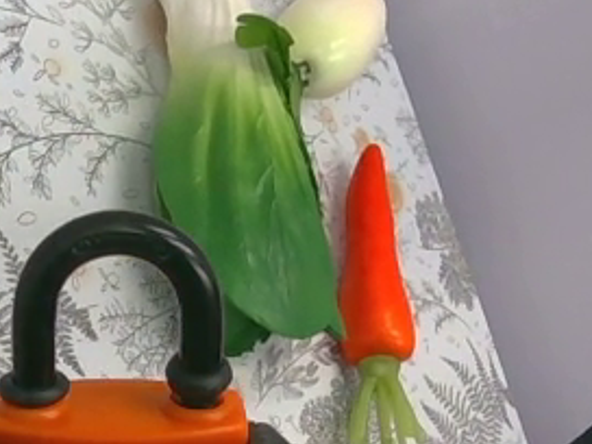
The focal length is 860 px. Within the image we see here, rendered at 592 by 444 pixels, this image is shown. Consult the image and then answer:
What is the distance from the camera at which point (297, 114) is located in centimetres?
44.8

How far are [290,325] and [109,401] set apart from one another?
25.9cm

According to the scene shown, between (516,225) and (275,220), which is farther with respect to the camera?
(516,225)

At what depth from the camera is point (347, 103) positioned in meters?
0.608

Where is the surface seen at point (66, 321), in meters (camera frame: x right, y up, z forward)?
(-0.099, -0.042, 0.359)

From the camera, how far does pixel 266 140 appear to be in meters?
0.411

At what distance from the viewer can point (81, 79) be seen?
0.415 meters

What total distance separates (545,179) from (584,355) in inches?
5.18

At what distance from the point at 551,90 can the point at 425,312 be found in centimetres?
18.7

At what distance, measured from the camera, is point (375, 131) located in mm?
626

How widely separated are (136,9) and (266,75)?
8.8cm

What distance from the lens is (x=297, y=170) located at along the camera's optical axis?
422 mm

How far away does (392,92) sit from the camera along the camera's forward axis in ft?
2.184

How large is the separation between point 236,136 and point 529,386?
0.383 metres

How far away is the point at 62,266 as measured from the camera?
0.124m

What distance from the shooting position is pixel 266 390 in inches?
17.62

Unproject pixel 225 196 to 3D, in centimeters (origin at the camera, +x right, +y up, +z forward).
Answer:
(-3.3, 1.1, 39.2)

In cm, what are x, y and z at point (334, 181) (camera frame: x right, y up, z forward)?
(2.2, 2.4, 56.5)

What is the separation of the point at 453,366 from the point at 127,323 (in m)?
0.296

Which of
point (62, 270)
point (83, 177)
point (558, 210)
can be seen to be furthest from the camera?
point (558, 210)

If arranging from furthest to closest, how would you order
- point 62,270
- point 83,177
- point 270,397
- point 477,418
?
point 477,418, point 270,397, point 83,177, point 62,270

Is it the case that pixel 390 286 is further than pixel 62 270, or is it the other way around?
pixel 390 286

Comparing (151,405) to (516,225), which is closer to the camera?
(151,405)
